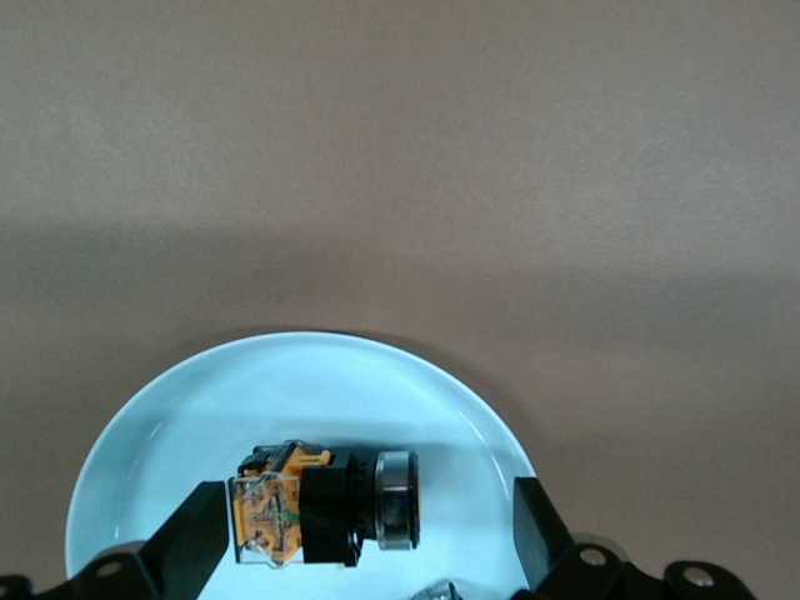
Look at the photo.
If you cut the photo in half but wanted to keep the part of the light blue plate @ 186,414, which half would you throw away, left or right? right
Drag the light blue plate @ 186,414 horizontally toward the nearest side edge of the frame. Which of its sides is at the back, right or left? right
